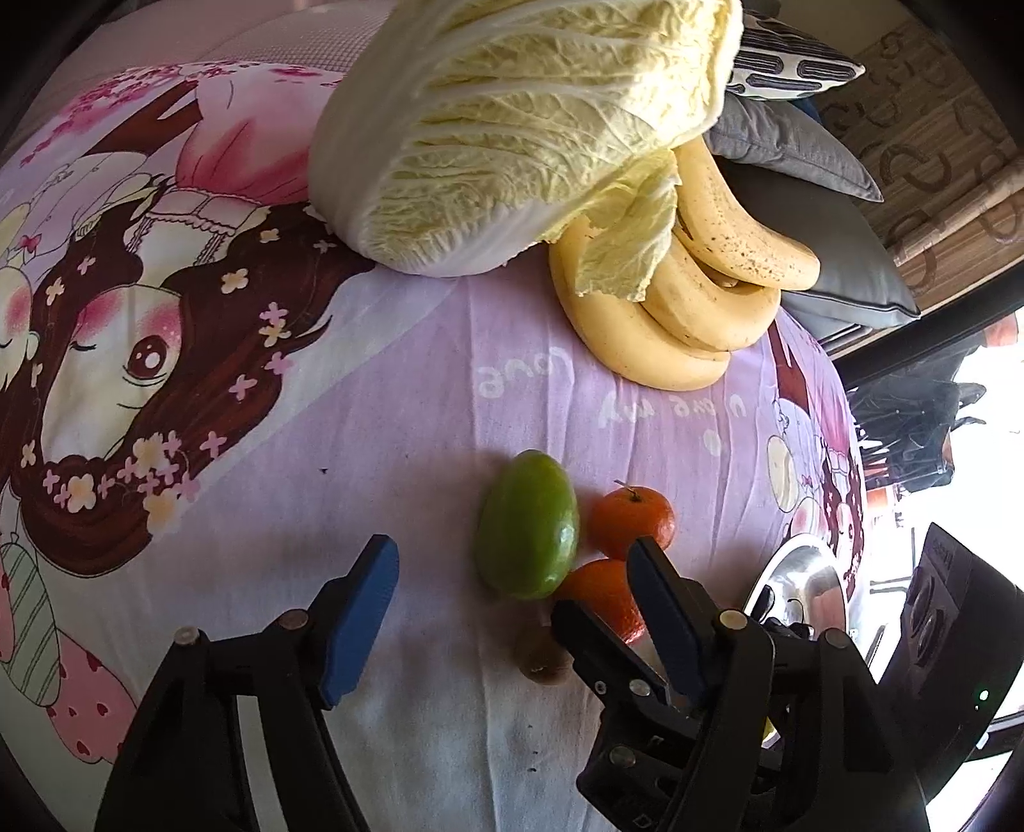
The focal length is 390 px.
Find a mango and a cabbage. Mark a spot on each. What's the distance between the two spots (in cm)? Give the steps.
Mango: at (528, 532), depth ~ 12.7 cm
Cabbage: at (481, 122), depth ~ 7.6 cm
Gap across the image ~ 11.3 cm
Depth gap = 12.7 - 7.6 = 5.1 cm
Distance = sqrt(gap across the image**2 + depth gap**2) = sqrt(11.3**2 + 5.1**2) = 12.4 cm
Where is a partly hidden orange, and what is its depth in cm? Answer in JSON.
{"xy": [631, 512], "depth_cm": 15.6}
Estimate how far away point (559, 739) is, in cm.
13.5
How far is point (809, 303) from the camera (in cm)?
37.7
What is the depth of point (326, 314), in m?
0.142
